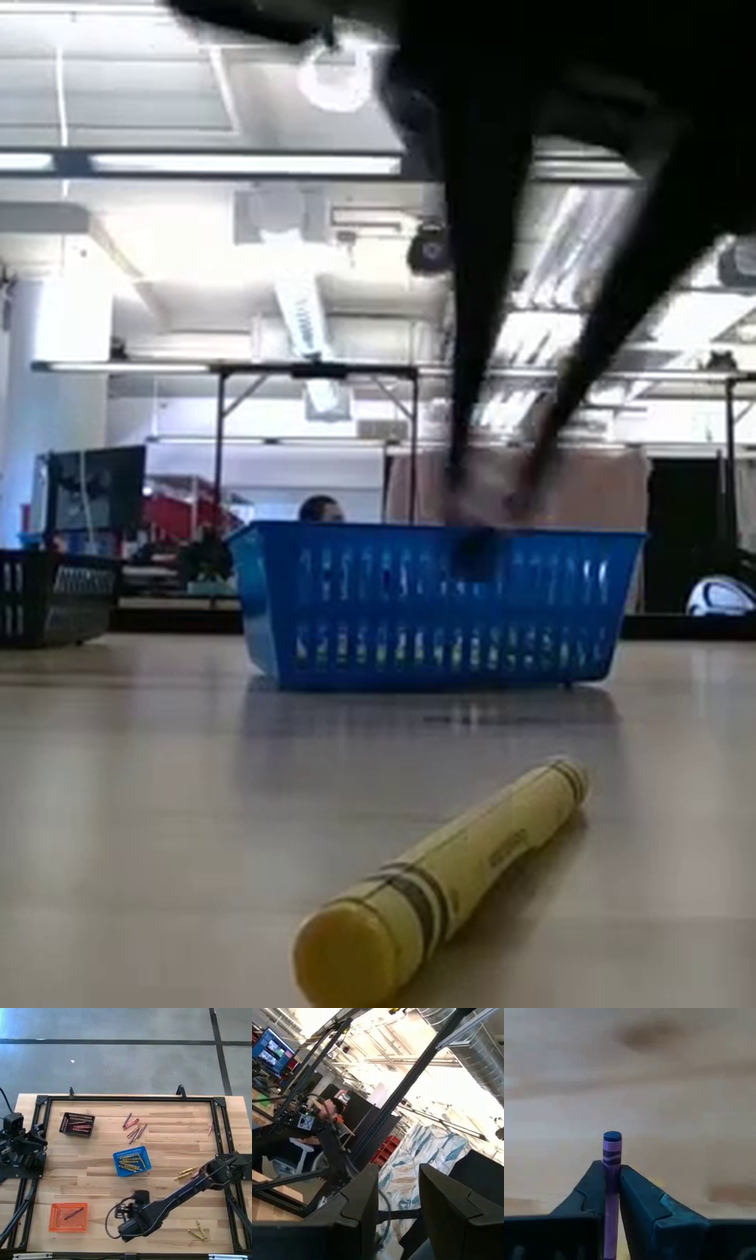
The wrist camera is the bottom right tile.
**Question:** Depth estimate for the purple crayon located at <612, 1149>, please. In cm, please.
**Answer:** 9.8 cm.

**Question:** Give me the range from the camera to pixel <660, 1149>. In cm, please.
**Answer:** 15.9 cm.

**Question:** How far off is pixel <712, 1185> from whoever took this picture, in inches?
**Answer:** 6.1 in.

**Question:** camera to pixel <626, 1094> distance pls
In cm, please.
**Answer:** 15.9 cm.

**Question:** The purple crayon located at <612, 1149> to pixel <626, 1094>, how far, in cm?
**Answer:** 7.1 cm.

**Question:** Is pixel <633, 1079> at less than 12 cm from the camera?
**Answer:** No.

